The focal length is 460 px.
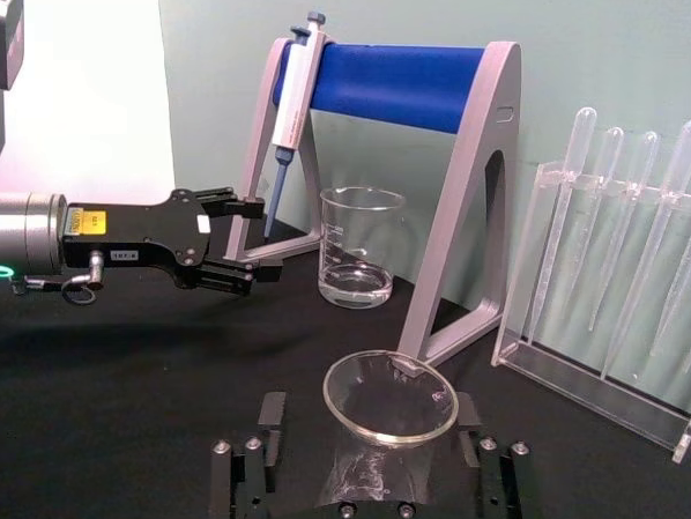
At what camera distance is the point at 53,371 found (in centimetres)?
36.9

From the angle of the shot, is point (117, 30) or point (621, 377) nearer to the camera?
point (621, 377)

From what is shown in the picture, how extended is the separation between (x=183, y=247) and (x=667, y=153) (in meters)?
0.341

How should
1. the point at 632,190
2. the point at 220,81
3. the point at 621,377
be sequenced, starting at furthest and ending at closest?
the point at 220,81
the point at 621,377
the point at 632,190

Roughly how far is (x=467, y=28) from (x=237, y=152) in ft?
1.606

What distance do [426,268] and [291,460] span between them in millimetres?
180

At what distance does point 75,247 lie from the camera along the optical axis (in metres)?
0.303

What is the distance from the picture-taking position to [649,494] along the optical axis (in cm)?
29.7

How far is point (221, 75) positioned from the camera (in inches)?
31.57

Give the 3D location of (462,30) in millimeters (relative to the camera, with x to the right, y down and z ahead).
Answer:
(117, -229, 455)

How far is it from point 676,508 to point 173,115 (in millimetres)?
1021

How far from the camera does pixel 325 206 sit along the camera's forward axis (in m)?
0.476

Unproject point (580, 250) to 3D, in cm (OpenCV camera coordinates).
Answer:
(21.6, -0.8, 41.7)

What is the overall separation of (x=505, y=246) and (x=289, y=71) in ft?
0.919

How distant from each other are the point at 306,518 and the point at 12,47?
0.253 meters

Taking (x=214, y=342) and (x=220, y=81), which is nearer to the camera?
(x=214, y=342)

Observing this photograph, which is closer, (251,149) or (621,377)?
(621,377)

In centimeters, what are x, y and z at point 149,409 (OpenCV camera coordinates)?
(-14.6, 11.2, 33.6)

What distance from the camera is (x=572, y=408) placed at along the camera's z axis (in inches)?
14.58

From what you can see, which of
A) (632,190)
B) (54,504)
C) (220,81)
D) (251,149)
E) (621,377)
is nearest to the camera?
(54,504)

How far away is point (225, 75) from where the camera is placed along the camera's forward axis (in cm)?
79.2

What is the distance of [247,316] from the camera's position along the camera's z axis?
46.9 cm

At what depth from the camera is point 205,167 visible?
3.043 feet
